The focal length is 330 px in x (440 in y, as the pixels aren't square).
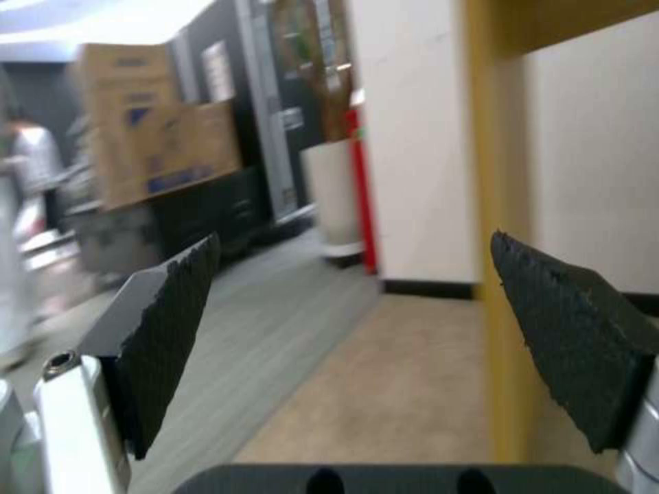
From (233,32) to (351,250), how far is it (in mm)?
1307

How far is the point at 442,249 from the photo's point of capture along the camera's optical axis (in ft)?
3.862

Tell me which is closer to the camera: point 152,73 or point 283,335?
point 283,335

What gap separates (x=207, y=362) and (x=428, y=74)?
1080 mm

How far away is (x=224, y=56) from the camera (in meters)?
2.162

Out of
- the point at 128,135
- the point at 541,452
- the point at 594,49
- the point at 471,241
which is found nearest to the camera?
the point at 541,452

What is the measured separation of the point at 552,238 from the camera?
98.2 centimetres

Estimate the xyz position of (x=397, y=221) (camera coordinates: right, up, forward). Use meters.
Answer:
(0.260, 0.070, 1.260)

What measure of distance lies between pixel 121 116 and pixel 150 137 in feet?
0.467

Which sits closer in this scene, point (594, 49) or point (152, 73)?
point (594, 49)

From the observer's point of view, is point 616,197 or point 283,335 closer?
point 616,197

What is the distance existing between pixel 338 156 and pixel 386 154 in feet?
1.487

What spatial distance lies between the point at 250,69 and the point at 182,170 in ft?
2.287

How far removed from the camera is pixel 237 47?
6.872 feet

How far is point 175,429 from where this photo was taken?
95.7cm

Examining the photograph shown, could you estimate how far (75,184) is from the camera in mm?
2061

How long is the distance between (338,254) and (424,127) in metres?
0.736

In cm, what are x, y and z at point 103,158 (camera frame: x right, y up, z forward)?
(-112.7, 32.9, 165.4)

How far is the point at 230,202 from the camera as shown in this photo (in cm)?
204.8

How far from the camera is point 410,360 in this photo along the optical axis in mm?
951

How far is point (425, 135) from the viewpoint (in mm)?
1115

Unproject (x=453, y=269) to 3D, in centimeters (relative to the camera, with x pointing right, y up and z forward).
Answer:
(43.9, -6.4, 117.2)

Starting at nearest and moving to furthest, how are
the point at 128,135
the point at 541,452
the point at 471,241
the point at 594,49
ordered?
the point at 541,452 < the point at 594,49 < the point at 471,241 < the point at 128,135
